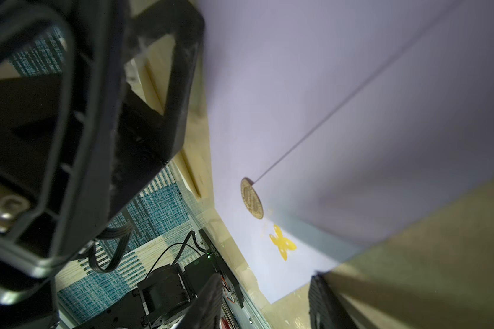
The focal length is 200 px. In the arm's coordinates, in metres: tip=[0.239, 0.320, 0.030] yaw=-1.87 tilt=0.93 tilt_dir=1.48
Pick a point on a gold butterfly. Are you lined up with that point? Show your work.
Gold butterfly: at (284, 244)
Spot straight below the gripper: (300, 261)
Error right in the picture ≈ -0.013 m
Error up in the picture ≈ 0.000 m
Picture right, in the arm's axes = (cos(yaw), sin(yaw)) = (cos(-1.87), sin(-1.87)) = (-0.295, -0.956)
Picture up, in the arm's axes = (-sin(yaw), cos(yaw)) = (0.956, -0.295)
Move = error right * picture right + error up * picture up = -0.013 * (-0.295, -0.956) + 0.000 * (0.956, -0.295) = (0.004, 0.012) m
New position = tip + move = (0.239, 0.320) + (0.004, 0.012) = (0.243, 0.332) m
Length of the move = sqrt(0.004^2 + 0.012^2) = 0.013 m
Lined up (within 0.02 m)? 0.013 < 0.02, so yes
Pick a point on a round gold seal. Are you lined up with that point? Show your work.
Round gold seal: at (250, 198)
Spot straight below the gripper: (300, 261)
Error right in the picture ≈ -0.045 m
Error up in the picture ≈ 0.011 m
Picture right, in the arm's axes = (cos(yaw), sin(yaw)) = (cos(-1.87), sin(-1.87)) = (-0.295, -0.956)
Picture up, in the arm's axes = (-sin(yaw), cos(yaw)) = (0.956, -0.295)
Move = error right * picture right + error up * picture up = -0.045 * (-0.295, -0.956) + 0.011 * (0.956, -0.295) = (0.024, 0.040) m
New position = tip + move = (0.239, 0.320) + (0.024, 0.040) = (0.263, 0.360) m
Length of the move = sqrt(0.024^2 + 0.040^2) = 0.047 m
Lined up (within 0.02 m)? 0.047 >= 0.02, so no
